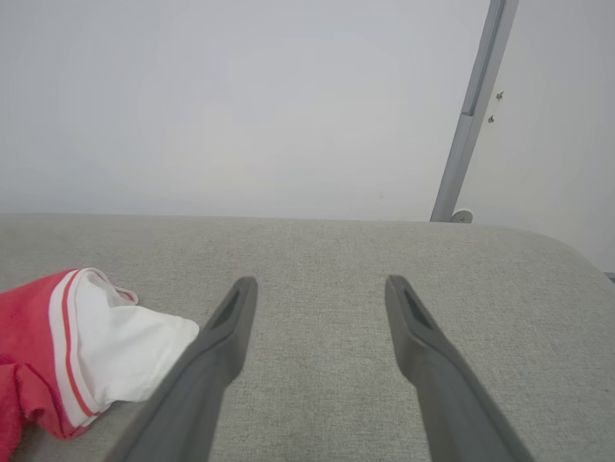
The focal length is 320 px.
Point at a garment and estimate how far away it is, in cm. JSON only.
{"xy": [31, 355], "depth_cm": 18.6}
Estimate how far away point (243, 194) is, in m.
0.574
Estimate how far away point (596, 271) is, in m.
0.364
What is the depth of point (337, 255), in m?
0.348
